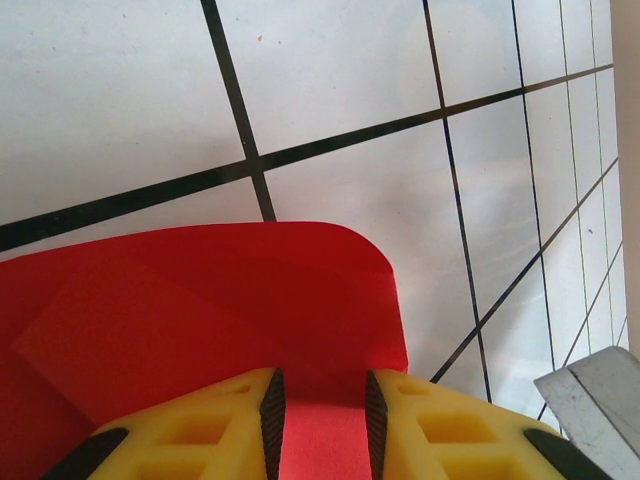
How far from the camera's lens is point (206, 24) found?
0.087m

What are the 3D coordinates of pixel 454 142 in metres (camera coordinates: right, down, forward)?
(0.058, -0.043, 0.168)

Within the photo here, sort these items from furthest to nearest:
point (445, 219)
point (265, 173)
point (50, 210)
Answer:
point (445, 219), point (265, 173), point (50, 210)

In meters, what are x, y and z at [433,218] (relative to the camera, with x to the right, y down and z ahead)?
(0.046, -0.009, 0.157)

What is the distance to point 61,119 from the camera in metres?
0.068

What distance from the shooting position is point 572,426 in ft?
0.292

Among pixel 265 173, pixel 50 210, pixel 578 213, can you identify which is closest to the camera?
pixel 50 210

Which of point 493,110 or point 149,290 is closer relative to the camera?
point 149,290

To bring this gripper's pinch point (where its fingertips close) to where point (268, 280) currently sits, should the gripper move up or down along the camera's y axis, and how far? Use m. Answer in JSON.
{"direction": "up", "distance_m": 0.025}

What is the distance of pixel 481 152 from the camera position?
18.8cm

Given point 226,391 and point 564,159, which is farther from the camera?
point 564,159

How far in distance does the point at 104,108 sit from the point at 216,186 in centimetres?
2.7

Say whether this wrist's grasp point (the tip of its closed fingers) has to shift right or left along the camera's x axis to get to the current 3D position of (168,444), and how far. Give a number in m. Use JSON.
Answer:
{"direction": "left", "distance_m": 0.025}

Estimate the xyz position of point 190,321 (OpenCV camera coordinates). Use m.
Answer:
(-0.026, 0.016, 0.080)

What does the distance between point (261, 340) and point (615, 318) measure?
0.497 m

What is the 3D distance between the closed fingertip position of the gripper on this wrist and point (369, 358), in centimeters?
1.7

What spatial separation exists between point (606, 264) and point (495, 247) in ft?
0.947

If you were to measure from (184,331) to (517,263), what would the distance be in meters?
0.199

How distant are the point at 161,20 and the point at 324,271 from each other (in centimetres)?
6.5

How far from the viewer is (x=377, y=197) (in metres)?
0.131

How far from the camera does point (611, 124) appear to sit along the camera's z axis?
41.5 cm

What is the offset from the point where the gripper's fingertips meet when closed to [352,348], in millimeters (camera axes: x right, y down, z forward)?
(8, -7, 9)

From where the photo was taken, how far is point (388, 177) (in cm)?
13.5

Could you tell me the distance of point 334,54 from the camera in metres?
0.116

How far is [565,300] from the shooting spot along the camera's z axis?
11.58 inches

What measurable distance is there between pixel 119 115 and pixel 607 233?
0.472 metres
